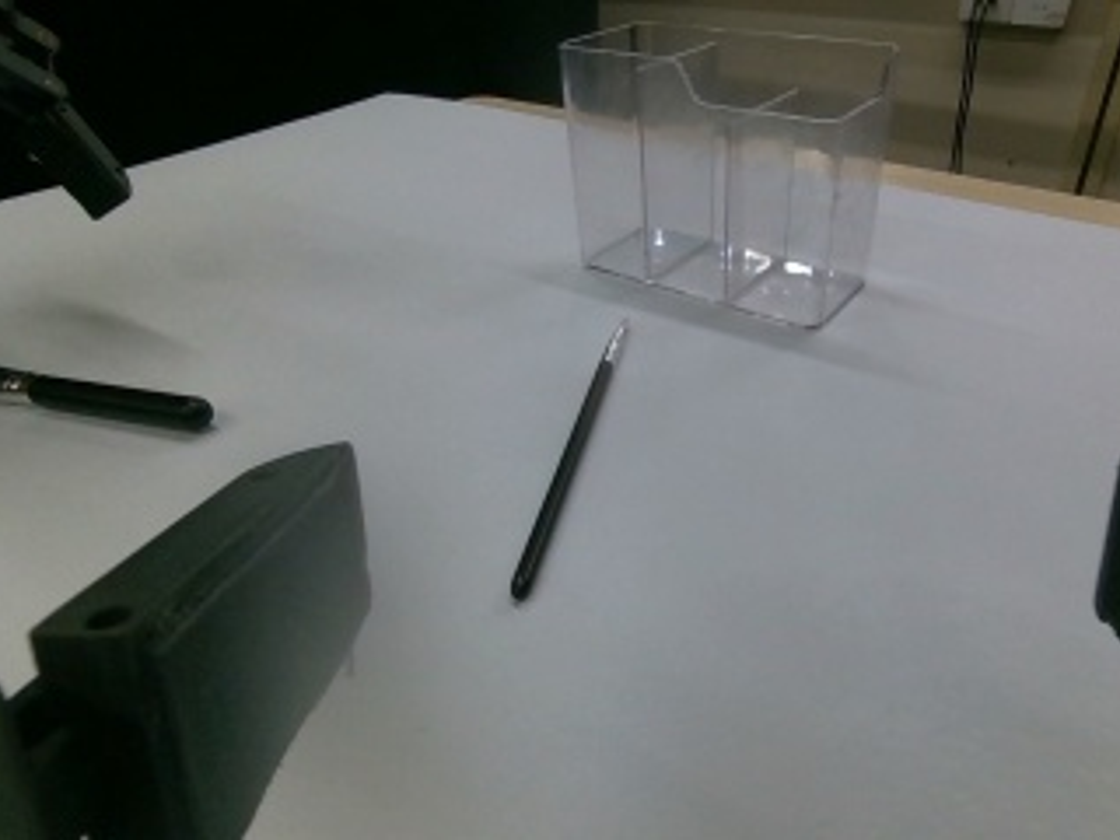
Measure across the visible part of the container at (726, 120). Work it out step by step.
True size ≈ 13.1 cm
Opposite edges: (572, 160), (876, 187)
Size in the image = √((876 − 572)² + (187 − 160)²) = 305 px
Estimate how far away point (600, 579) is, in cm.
21.1
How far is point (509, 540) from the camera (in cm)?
22.4
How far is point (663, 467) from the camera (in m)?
0.249
